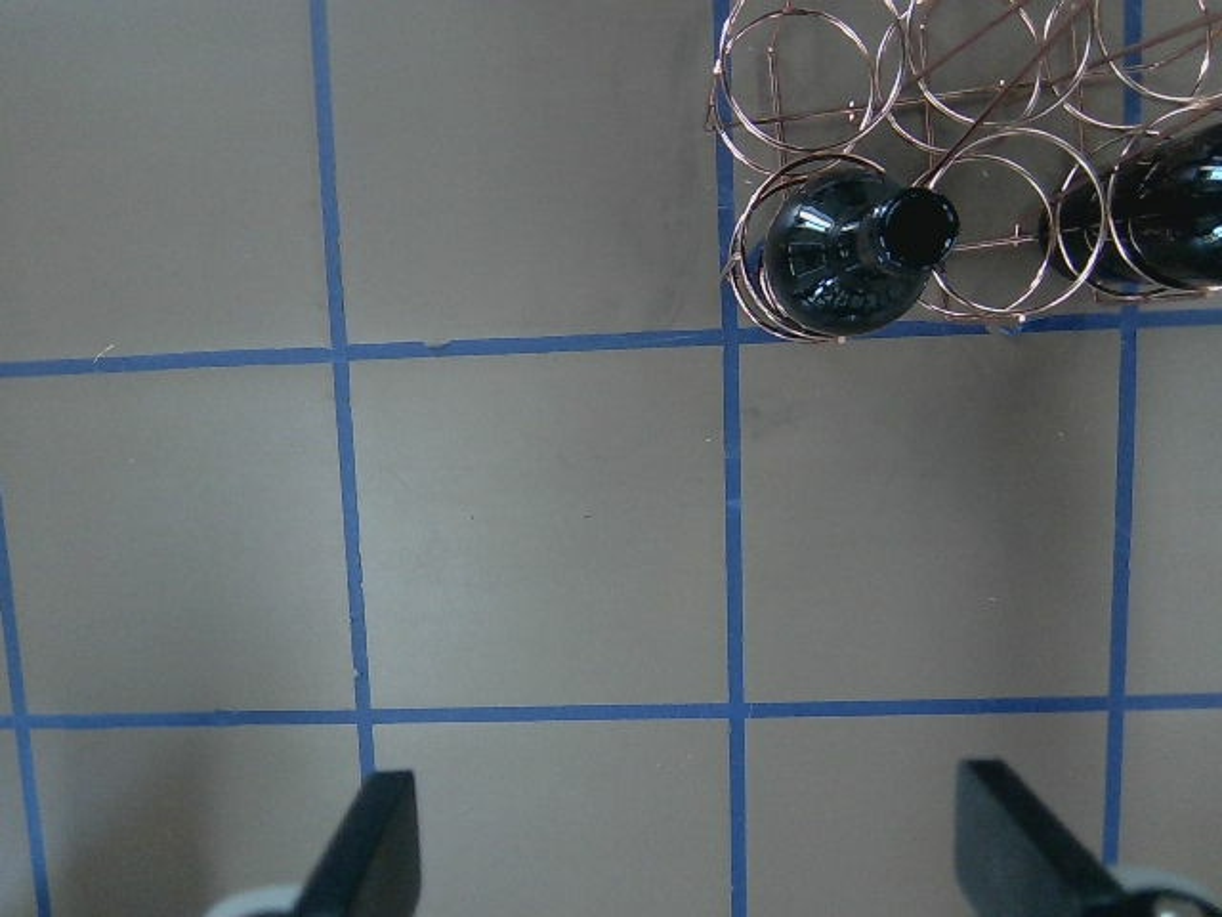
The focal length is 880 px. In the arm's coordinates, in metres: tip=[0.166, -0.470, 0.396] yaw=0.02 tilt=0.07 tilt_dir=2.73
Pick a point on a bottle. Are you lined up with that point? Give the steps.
Bottle: pixel (825, 277)
Spot straight below the gripper: (677, 510)
Error right in the image ~ 0.063 m
Error up in the image ~ 0.120 m
Image right, in the arm's axes = (cos(yaw), sin(yaw)) = (cos(0.02), sin(0.02)) = (1.000, 0.020)
Image up, in the arm's axes = (-sin(yaw), cos(yaw)) = (-0.020, 1.000)
Move = error right * image right + error up * image up = 0.063 * (1.000, 0.020) + 0.120 * (-0.020, 1.000) = (0.061, 0.121) m
New position = tip + move = (0.166, -0.470) + (0.061, 0.121) = (0.227, -0.349) m
Distance to move = sqrt(0.061**2 + 0.121**2) = 0.136 m
Lined up (within 0.02 m)? 0.136 >= 0.02, so no
